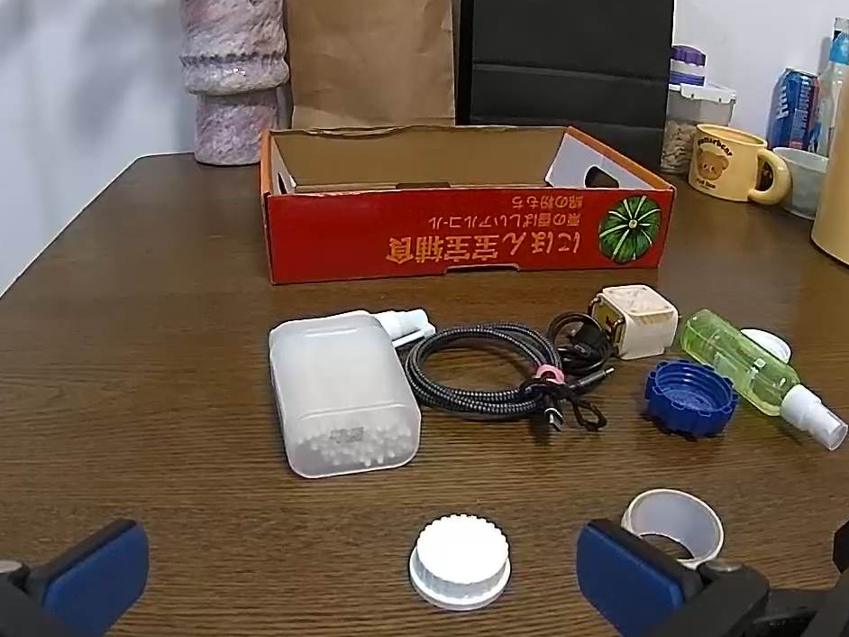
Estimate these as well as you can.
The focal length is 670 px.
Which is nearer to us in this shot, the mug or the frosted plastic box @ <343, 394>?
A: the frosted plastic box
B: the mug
A
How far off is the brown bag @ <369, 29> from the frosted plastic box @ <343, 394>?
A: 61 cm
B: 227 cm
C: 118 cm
A
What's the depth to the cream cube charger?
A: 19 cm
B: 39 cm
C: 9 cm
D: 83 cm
B
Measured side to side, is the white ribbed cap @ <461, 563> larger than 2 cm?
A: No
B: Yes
B
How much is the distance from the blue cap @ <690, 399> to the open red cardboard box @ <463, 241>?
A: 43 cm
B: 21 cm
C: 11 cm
B
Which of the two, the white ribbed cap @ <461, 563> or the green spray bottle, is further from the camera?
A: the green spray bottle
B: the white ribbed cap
A
